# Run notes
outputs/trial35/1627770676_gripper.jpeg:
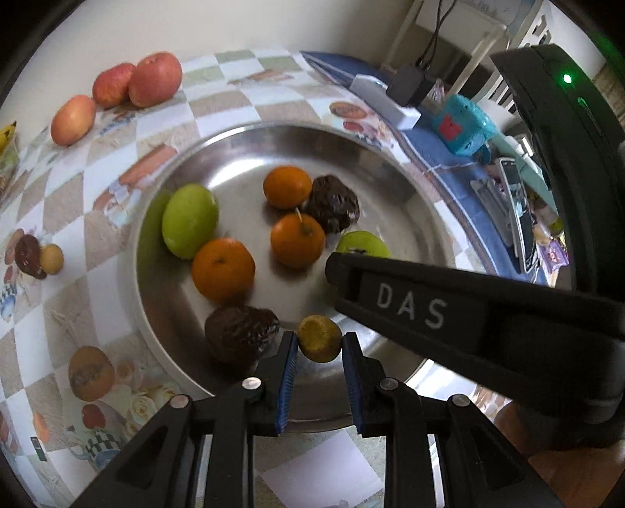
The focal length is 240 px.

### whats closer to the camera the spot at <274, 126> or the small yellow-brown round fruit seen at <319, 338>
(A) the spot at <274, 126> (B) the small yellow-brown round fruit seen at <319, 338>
B

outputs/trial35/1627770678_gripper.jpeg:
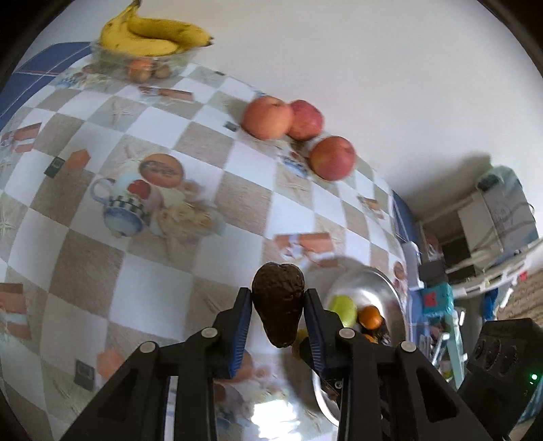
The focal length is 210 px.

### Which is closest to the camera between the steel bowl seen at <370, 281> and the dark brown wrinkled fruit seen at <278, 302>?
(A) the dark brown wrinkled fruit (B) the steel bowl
A

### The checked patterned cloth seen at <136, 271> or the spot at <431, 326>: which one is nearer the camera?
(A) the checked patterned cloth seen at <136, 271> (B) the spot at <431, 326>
A

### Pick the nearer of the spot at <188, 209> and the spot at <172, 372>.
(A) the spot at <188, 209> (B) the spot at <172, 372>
B

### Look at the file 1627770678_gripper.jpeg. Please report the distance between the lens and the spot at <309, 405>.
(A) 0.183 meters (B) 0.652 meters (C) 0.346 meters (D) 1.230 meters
A

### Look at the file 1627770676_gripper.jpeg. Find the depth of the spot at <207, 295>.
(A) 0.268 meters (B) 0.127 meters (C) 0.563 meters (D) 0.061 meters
B

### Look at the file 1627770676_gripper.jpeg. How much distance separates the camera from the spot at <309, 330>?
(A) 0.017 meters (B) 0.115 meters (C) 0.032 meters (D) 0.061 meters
B

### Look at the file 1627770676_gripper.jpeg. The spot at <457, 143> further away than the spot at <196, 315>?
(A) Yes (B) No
A

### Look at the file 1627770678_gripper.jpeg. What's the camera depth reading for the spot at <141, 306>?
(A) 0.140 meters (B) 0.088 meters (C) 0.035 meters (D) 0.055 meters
A

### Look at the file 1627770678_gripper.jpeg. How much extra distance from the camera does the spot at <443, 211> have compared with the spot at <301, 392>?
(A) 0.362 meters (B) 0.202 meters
A

